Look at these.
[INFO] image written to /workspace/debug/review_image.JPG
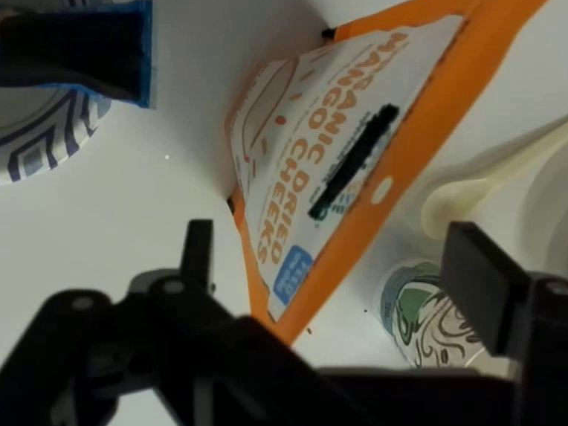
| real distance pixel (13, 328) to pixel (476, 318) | 297 millimeters |
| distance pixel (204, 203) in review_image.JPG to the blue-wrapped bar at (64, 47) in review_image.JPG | 137 millimeters |
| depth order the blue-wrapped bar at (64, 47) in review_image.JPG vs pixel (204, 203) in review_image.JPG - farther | Pixel (204, 203) in review_image.JPG |
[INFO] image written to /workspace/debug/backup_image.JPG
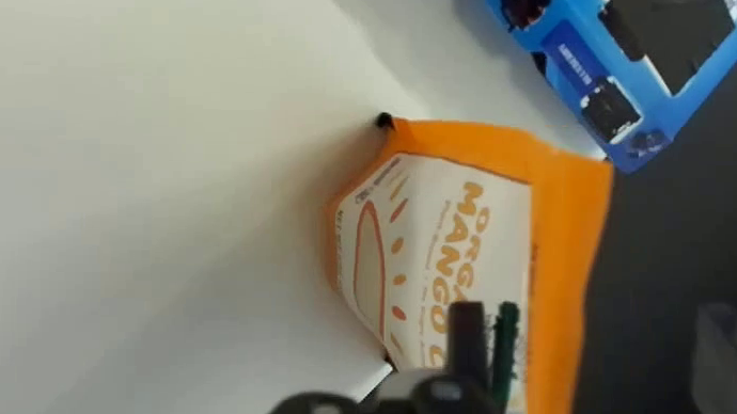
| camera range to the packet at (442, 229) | 267 millimeters |
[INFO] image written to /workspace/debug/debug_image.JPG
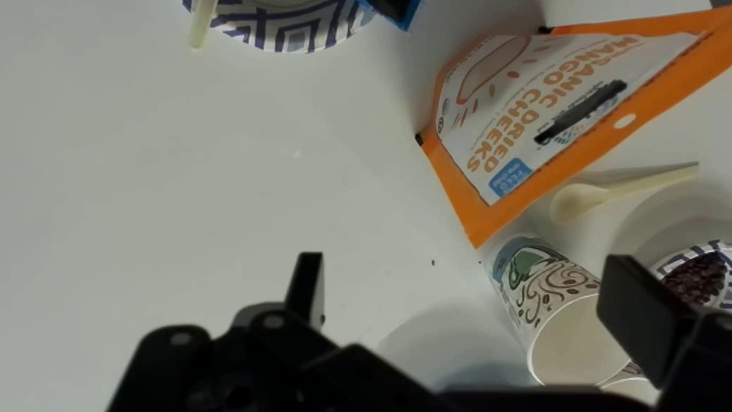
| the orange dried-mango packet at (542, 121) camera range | 254 millimeters |
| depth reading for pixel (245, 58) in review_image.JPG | 329 millimeters |
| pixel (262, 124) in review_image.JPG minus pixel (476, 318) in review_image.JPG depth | 115 millimeters |
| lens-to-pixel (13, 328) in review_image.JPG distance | 339 millimeters |
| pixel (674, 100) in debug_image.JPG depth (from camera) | 192 millimeters |
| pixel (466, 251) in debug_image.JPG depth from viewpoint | 466 millimeters |
